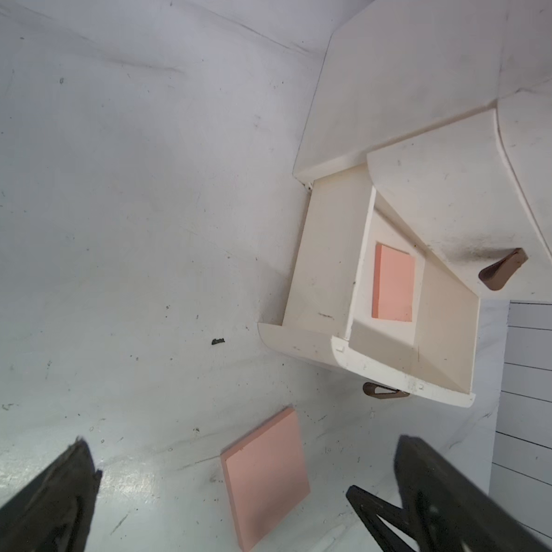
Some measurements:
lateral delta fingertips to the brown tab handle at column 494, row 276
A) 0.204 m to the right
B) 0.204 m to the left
A)
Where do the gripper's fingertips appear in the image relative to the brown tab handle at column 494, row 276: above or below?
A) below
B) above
A)
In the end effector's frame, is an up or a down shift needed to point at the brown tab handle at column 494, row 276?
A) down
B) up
A)
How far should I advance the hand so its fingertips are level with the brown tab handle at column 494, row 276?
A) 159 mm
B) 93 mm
A)
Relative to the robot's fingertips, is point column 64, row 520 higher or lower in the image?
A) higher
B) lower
B)
